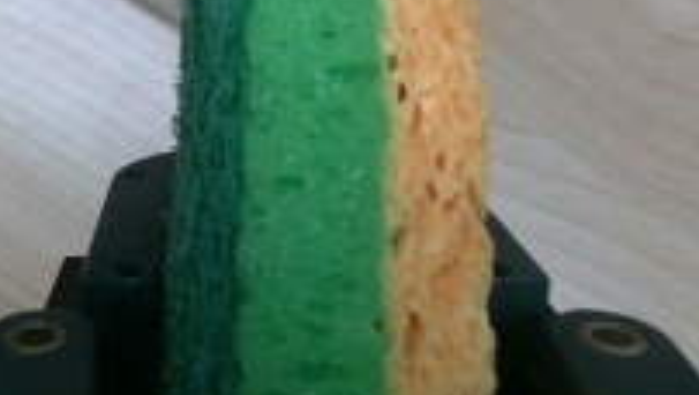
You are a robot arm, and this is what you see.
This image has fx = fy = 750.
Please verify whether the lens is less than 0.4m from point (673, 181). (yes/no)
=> yes
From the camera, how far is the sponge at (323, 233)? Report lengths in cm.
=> Somewhere near 6.5cm.
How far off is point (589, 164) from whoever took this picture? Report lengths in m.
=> Estimated at 0.226m.
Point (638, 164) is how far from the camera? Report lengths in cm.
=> 22.9cm or so.
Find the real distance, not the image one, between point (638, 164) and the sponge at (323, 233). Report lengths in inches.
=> Close to 7.2in.
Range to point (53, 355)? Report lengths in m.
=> That's 0.067m.
